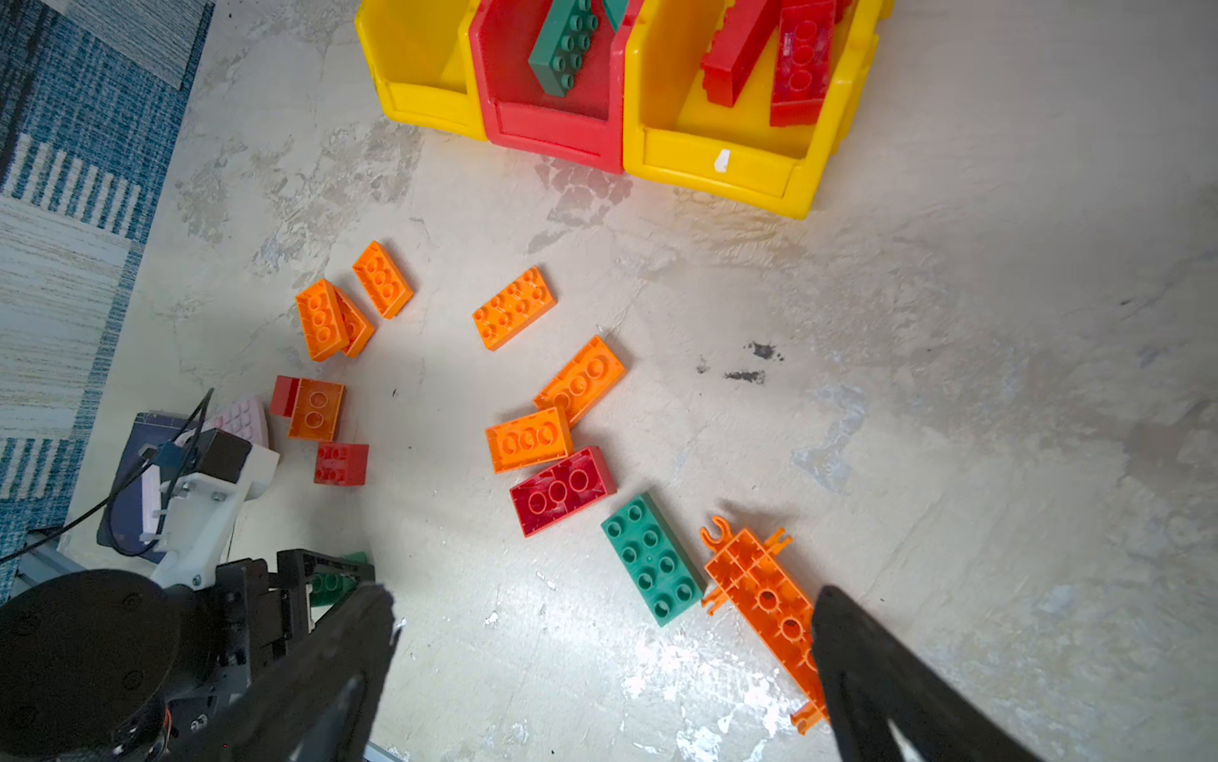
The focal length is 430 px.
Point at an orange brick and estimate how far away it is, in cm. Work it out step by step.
Location: (526, 300)
Opposite edges: (480, 334), (546, 284)
Apparent span = sqrt((546 - 480)**2 + (334 - 284)**2) = 83 px
True span ~ 6.2 cm
Depth = focal length * true span / apparent span = 430 * 6.2 / 83 = 32.1 cm
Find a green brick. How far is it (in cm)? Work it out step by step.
Location: (653, 557)
Opposite edges: (629, 573), (679, 544)
Apparent span = sqrt((679 - 629)**2 + (573 - 544)**2) = 58 px
True span ~ 3.4 cm
Depth = focal length * true span / apparent span = 430 * 3.4 / 58 = 25.2 cm
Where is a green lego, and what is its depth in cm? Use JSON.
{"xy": [564, 40], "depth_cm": 31.8}
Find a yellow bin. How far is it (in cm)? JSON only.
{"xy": [695, 144], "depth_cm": 25.5}
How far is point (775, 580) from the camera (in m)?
0.233
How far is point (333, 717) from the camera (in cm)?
8.1
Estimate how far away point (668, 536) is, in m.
0.254
